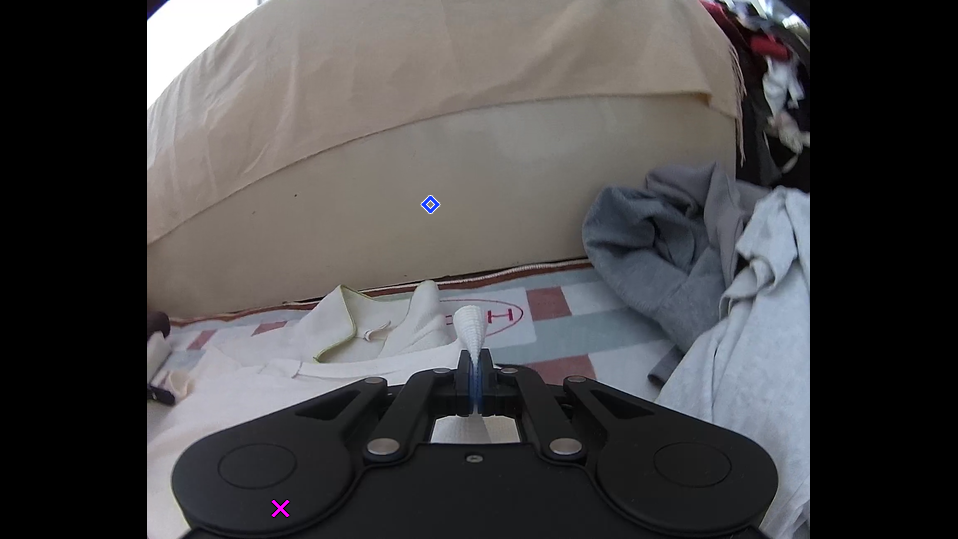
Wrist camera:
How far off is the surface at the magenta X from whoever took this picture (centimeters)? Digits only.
3.2
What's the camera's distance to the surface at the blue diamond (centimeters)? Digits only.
37.9
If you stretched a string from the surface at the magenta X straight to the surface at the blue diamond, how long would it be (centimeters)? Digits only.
37.4
